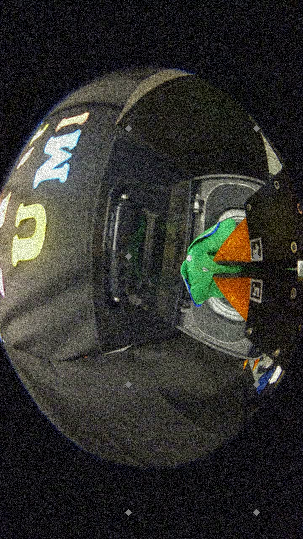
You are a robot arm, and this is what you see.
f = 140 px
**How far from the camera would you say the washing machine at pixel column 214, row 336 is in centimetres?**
Roughly 26.1 centimeters

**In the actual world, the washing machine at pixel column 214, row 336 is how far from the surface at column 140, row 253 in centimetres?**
Roughly 26.0 centimeters

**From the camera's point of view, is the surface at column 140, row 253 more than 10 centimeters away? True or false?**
True

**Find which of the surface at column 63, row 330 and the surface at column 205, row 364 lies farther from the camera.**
The surface at column 205, row 364

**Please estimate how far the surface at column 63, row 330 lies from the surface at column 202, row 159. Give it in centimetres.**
Roughly 85.5 centimeters

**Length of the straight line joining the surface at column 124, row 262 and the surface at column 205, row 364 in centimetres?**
Roughly 79.1 centimeters

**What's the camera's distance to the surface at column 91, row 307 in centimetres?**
Roughly 54.0 centimeters

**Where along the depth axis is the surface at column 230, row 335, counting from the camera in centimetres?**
Roughly 23.9 centimeters

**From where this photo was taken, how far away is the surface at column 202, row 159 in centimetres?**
Roughly 26.6 centimeters

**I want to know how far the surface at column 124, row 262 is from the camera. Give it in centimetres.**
Roughly 20.0 centimeters

